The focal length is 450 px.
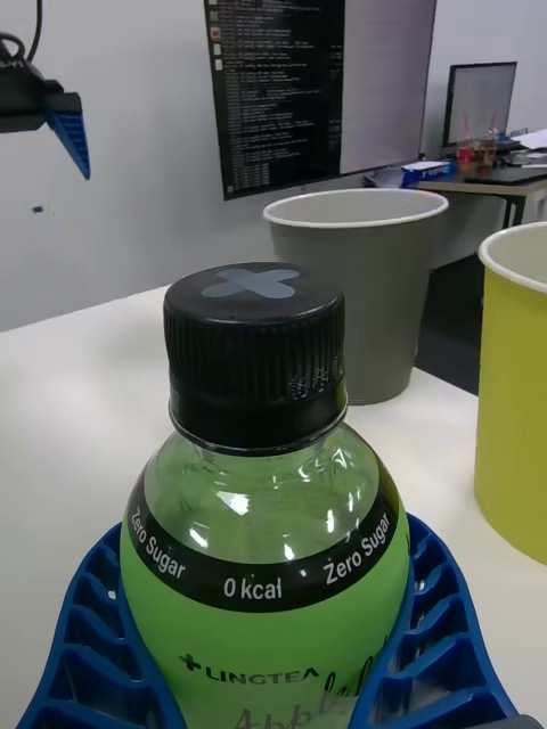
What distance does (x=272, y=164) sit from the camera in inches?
64.87

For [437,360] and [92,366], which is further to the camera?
[437,360]

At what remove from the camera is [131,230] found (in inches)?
68.92

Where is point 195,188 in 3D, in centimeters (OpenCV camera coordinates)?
(-30.7, -74.9, 184.6)

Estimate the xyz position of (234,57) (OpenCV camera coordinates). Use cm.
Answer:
(-11.3, -99.7, 141.2)

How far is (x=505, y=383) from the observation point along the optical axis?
31.6 centimetres

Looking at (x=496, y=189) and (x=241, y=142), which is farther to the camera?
(x=496, y=189)

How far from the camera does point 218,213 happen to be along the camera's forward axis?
6.391ft

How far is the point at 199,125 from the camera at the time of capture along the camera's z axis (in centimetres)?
176.1

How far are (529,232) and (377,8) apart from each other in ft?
6.001

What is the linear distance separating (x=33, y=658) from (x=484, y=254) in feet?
1.415

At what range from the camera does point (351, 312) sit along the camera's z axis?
1.603 feet

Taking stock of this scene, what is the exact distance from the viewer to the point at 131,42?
1.509m

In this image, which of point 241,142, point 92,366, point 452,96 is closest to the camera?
point 92,366

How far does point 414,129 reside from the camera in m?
2.040

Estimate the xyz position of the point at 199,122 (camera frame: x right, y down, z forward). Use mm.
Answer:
(-275, -977, 1755)

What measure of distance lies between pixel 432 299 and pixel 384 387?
2310 mm

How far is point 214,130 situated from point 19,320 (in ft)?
3.498

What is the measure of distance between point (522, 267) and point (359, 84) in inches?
68.75

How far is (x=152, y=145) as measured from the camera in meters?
1.677

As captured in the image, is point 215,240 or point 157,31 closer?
point 157,31

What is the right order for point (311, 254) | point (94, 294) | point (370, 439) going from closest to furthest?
point (311, 254) < point (370, 439) < point (94, 294)

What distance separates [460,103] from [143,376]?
8.128 feet
